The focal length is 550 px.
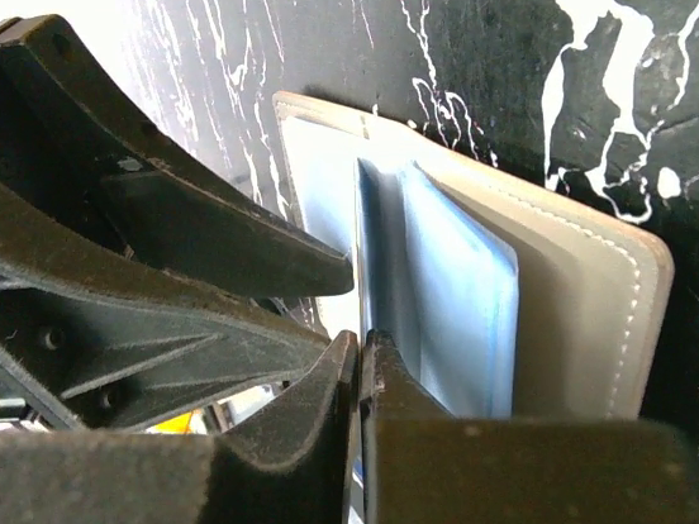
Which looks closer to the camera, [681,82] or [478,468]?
[478,468]

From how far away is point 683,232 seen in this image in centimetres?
8.4

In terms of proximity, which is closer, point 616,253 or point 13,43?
point 616,253

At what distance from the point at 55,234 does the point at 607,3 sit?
0.130 m

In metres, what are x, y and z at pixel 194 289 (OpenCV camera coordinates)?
(-0.042, 0.008, 0.153)

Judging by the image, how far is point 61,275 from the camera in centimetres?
13.5

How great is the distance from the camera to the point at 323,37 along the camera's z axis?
17.0 centimetres

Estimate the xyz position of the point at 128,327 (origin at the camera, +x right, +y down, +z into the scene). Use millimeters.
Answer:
(-61, 18, 157)

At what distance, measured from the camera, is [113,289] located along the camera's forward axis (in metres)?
0.141

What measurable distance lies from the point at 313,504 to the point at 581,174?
0.073 m

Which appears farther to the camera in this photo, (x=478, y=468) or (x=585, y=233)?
(x=585, y=233)

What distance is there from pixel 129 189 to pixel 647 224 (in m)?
0.149

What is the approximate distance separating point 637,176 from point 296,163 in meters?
0.139

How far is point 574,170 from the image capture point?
0.100 meters

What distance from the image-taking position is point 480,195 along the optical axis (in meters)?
0.119

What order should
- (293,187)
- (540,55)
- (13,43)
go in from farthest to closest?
(293,187), (13,43), (540,55)

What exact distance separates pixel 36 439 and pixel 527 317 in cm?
10.1

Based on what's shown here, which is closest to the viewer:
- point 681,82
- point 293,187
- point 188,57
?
point 681,82

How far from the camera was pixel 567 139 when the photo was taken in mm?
99

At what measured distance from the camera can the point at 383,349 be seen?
124 millimetres

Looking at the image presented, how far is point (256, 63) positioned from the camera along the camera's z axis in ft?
0.749

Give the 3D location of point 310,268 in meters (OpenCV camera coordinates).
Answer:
(-0.013, 0.003, 0.190)

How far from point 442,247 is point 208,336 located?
0.072m
